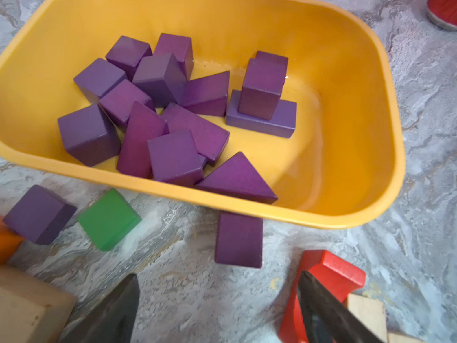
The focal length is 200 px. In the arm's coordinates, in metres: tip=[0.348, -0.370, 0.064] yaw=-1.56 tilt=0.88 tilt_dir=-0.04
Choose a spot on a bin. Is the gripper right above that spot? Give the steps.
Bin: pixel (349, 120)
Spot straight below the gripper: (215, 274)
Offset right in the picture ≈ 0.102 m
Offset up in the picture ≈ 0.102 m
Picture right, in the arm's axes = (cos(yaw), sin(yaw)) = (cos(-1.56), sin(-1.56)) = (0.011, -1.000)
Picture up, in the arm's axes = (-sin(yaw), cos(yaw)) = (1.000, 0.011)
Move = offset right × picture right + offset up × picture up = 0.102 × (0.011, -1.000) + 0.102 × (1.000, 0.011) = (0.103, -0.101) m
Target = tip + move = (0.348, -0.370) + (0.103, -0.101) = (0.451, -0.471) m
Length of the move = √(0.103² + (-0.101)²) = 0.144 m
Lined up (within 0.02 m)? 0.144 ≥ 0.02, so no
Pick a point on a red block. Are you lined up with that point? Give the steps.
Red block: pixel (331, 276)
Spot straight below the gripper: (215, 274)
Offset right in the picture ≈ 0.072 m
Offset up in the picture ≈ -0.001 m
Picture right, in the arm's axes = (cos(yaw), sin(yaw)) = (cos(-1.56), sin(-1.56)) = (0.011, -1.000)
Picture up, in the arm's axes = (-sin(yaw), cos(yaw)) = (1.000, 0.011)
Move = offset right × picture right + offset up × picture up = 0.072 × (0.011, -1.000) + (-0.001) × (1.000, 0.011) = (0.000, -0.072) m
Target = tip + move = (0.348, -0.370) + (0.000, -0.072) = (0.348, -0.442) m
Length of the move = √(0.000² + (-0.072)²) = 0.072 m
Lined up (within 0.02 m)? 0.072 ≥ 0.02, so no
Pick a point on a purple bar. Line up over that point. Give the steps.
Purple bar: pixel (240, 239)
Spot straight below the gripper: (215, 274)
Offset right in the picture ≈ 0.014 m
Offset up in the picture ≈ 0.020 m
Picture right, in the arm's axes = (cos(yaw), sin(yaw)) = (cos(-1.56), sin(-1.56)) = (0.011, -1.000)
Picture up, in the arm's axes = (-sin(yaw), cos(yaw)) = (1.000, 0.011)
Move = offset right × picture right + offset up × picture up = 0.014 × (0.011, -1.000) + 0.020 × (1.000, 0.011) = (0.020, -0.014) m
Target = tip + move = (0.348, -0.370) + (0.020, -0.014) = (0.368, -0.384) m
Length of the move = √(0.020² + (-0.014)²) = 0.024 m
Already lined up (within 0.02 m)? 0.024 ≥ 0.02, so no
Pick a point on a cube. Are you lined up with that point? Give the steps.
Cube: pixel (39, 213)
Spot straight below the gripper: (215, 274)
Offset right in the picture ≈ -0.125 m
Offset up in the picture ≈ 0.036 m
Picture right, in the arm's axes = (cos(yaw), sin(yaw)) = (cos(-1.56), sin(-1.56)) = (0.011, -1.000)
Picture up, in the arm's axes = (-sin(yaw), cos(yaw)) = (1.000, 0.011)
Move = offset right × picture right + offset up × picture up = -0.125 × (0.011, -1.000) + 0.036 × (1.000, 0.011) = (0.035, 0.125) m
Target = tip + move = (0.348, -0.370) + (0.035, 0.125) = (0.383, -0.245) m
Length of the move = √(0.035² + 0.125²) = 0.130 m
Lined up (within 0.02 m)? 0.130 ≥ 0.02, so no
